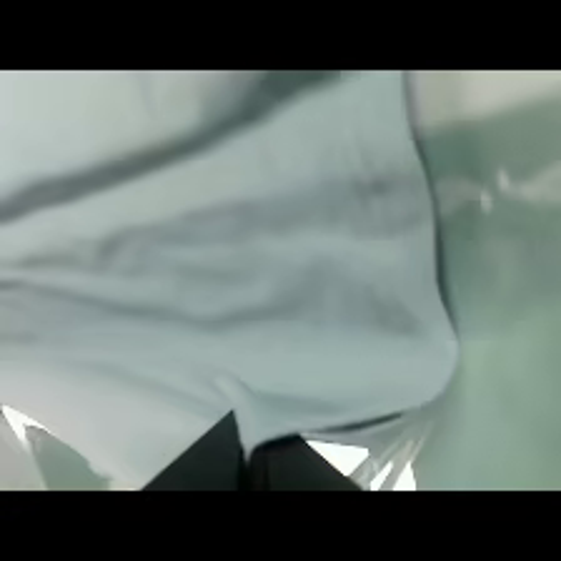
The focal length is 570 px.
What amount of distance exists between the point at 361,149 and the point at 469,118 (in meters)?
0.036

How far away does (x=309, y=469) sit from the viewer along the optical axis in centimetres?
14.2

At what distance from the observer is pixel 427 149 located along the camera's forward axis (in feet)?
0.578

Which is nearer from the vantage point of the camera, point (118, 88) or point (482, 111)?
point (482, 111)

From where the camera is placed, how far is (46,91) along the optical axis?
27.3 cm

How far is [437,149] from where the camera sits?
17.4 centimetres

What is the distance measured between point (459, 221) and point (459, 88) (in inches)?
1.56

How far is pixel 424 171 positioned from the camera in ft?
0.591

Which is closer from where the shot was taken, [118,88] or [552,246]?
[552,246]

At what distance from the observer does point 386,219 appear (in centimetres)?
19.7

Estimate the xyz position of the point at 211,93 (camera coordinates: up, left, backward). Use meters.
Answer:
(0.082, 0.012, -0.215)

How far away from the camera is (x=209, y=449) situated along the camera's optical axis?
15.5cm

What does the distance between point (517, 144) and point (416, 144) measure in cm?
2.9

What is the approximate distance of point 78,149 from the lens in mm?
274

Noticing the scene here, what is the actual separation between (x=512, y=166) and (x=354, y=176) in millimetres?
51

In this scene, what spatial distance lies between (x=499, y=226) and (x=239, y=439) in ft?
0.330

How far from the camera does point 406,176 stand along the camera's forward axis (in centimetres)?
18.5

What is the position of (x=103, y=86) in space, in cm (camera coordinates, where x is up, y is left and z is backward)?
(9.7, 6.0, -24.8)

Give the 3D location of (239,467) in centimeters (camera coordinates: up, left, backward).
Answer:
(-4.5, 0.1, -16.7)
